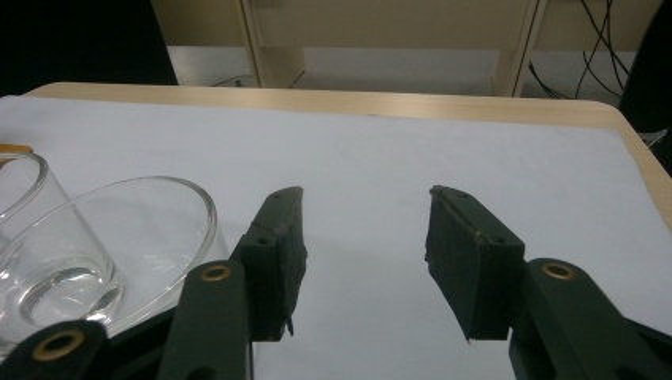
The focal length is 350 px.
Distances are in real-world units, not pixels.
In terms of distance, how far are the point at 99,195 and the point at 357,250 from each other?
0.448 feet

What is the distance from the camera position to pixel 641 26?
117.5cm

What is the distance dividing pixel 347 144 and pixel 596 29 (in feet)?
4.576

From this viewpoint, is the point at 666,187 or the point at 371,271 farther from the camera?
the point at 666,187

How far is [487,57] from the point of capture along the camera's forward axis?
86.90 inches

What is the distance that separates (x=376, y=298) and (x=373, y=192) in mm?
89

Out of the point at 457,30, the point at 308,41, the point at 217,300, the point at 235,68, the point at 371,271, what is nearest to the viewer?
the point at 217,300

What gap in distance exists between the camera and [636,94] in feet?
3.606

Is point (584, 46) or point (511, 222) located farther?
point (584, 46)

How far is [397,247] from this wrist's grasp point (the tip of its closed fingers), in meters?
0.107

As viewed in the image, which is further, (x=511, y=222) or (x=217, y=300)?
(x=511, y=222)

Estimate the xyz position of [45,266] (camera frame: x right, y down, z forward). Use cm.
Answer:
(-10.9, 2.9, 12.9)

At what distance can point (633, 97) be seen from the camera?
1106mm

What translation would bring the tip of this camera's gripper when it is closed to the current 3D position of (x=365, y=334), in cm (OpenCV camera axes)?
(0.6, 6.5, 5.8)

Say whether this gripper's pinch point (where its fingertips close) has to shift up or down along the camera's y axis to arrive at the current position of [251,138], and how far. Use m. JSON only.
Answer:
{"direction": "up", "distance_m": 0.056}

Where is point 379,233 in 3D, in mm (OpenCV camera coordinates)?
(28, 28, 222)

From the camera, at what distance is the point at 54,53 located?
1069 mm

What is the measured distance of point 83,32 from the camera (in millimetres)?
1115

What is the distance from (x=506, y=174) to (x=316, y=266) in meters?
0.160

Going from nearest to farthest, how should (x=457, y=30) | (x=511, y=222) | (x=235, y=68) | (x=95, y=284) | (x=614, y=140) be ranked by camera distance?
1. (x=95, y=284)
2. (x=511, y=222)
3. (x=614, y=140)
4. (x=457, y=30)
5. (x=235, y=68)

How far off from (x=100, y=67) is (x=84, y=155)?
1.101 metres

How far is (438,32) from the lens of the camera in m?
1.418

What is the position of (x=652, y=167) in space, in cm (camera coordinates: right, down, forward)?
(25.8, -1.9, 27.9)

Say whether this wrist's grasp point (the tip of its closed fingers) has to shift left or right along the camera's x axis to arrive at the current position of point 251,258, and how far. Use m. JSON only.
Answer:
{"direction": "left", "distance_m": 0.027}

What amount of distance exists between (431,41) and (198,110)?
1316 millimetres

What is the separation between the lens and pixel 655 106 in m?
1.090

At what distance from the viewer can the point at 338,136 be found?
318mm
